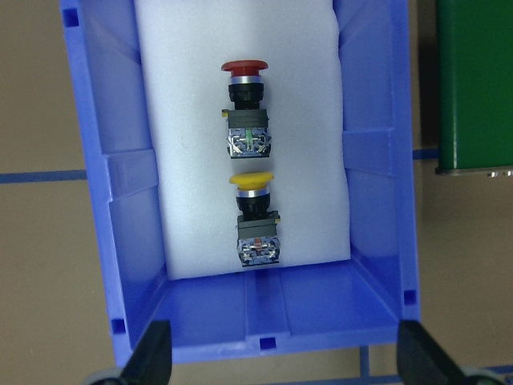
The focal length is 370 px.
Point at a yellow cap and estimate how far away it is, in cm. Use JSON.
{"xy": [253, 180], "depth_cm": 30.6}
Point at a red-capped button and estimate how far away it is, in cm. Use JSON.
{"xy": [239, 67], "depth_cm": 29.2}
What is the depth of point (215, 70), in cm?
32.3
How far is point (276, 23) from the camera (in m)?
0.320
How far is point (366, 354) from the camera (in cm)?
39.7
